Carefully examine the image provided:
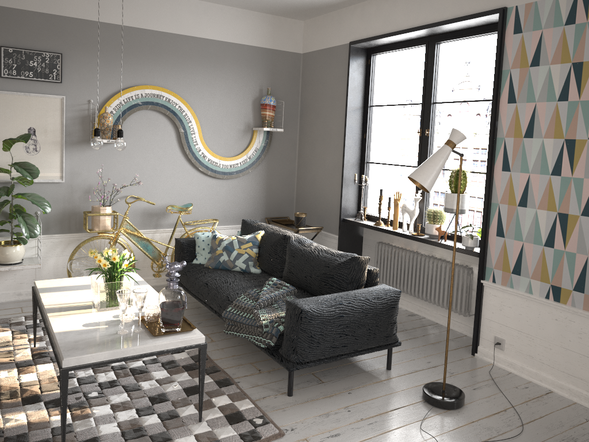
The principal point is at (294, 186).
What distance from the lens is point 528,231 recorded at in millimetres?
3578

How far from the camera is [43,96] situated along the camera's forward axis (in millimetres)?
4630

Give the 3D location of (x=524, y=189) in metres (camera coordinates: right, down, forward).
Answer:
(1.63, 0.02, 3.60)

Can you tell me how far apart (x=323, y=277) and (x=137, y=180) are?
2.44 meters

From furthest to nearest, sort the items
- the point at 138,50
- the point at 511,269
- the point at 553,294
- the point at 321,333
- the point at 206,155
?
the point at 206,155 > the point at 138,50 > the point at 511,269 > the point at 553,294 > the point at 321,333

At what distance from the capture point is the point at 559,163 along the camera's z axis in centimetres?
338

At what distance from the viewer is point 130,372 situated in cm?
335

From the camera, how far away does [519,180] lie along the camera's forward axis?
3633mm

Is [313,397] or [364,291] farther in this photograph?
[364,291]

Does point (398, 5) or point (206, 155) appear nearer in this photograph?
point (398, 5)

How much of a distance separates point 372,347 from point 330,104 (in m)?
2.91

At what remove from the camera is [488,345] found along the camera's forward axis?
385 centimetres

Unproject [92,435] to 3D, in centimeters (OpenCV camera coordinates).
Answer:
(-104, 128, 262)

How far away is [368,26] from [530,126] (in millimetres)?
2084

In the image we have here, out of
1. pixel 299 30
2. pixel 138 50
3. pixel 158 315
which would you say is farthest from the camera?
pixel 299 30

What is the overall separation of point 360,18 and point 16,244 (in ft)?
12.6

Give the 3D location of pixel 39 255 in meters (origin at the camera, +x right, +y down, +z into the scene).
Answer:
(-2.39, 0.65, 4.76)

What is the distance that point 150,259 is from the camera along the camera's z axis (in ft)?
16.8

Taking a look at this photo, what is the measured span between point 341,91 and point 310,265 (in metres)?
2.26

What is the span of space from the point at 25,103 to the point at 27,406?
275cm

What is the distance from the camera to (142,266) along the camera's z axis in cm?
529

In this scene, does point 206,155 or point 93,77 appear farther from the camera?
point 206,155

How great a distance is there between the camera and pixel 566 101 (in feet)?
11.0
